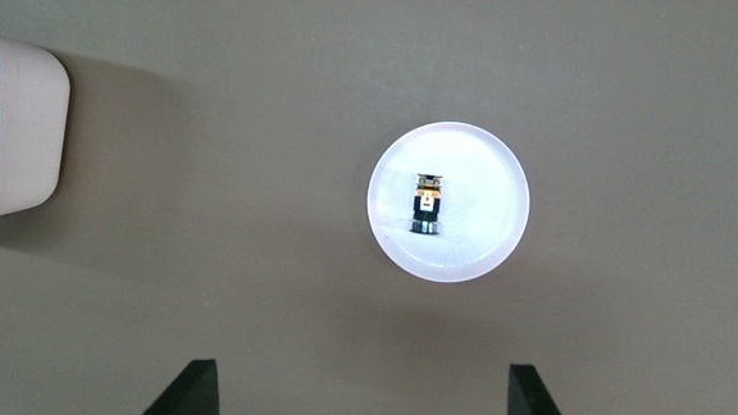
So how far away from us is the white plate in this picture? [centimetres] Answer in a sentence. Judging by eye, the white plate is 57.9 cm from the camera.
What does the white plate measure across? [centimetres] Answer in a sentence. From the image, the width of the white plate is estimated at 18.4 cm.
